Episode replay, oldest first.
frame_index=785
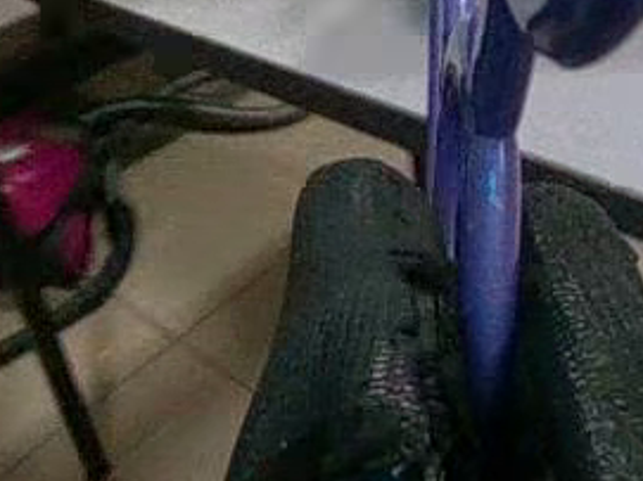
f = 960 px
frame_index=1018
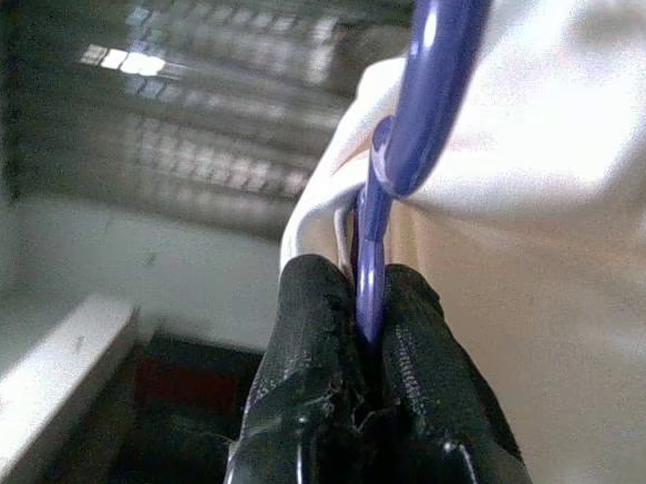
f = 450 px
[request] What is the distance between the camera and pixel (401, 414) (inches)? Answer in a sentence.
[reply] The camera sees pixel (401, 414) at a depth of 2.4 inches.
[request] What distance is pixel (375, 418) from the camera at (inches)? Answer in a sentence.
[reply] Seen from the camera, pixel (375, 418) lies at a depth of 2.4 inches.
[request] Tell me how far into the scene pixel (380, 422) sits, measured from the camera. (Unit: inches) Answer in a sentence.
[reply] From the look of it, pixel (380, 422) is 2.4 inches from the camera.
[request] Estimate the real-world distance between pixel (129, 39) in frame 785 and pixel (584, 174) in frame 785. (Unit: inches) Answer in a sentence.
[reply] The distance of pixel (129, 39) in frame 785 from pixel (584, 174) in frame 785 is about 8.6 inches.
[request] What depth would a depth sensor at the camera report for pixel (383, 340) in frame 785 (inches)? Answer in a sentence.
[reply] The distance between the camera and pixel (383, 340) in frame 785 comes out to 2.5 inches.
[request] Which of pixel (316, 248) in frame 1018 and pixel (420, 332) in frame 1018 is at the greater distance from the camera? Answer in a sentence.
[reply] Given pixel (316, 248) in frame 1018 and pixel (420, 332) in frame 1018, the farther one from the lens is pixel (316, 248) in frame 1018.
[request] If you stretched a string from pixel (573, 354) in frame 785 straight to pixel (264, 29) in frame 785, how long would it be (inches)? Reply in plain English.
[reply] Straight-line distance, pixel (573, 354) in frame 785 to pixel (264, 29) in frame 785: 11.9 inches.
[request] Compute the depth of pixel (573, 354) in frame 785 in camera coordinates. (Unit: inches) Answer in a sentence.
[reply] The z-distance from the camera to pixel (573, 354) in frame 785 is 2.5 inches.
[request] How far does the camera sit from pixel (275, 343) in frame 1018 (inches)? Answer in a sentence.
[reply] The camera is separated from pixel (275, 343) in frame 1018 by 2.6 inches.
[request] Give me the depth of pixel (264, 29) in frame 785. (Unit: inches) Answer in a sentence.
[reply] Pixel (264, 29) in frame 785 lies at roughly 13.8 inches from the camera.
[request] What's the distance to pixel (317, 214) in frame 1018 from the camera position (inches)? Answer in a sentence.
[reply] From the lens, pixel (317, 214) in frame 1018 is about 3.7 inches away.
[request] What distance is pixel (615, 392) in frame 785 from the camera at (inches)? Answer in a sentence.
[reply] The range from the camera to pixel (615, 392) in frame 785 is 2.4 inches.
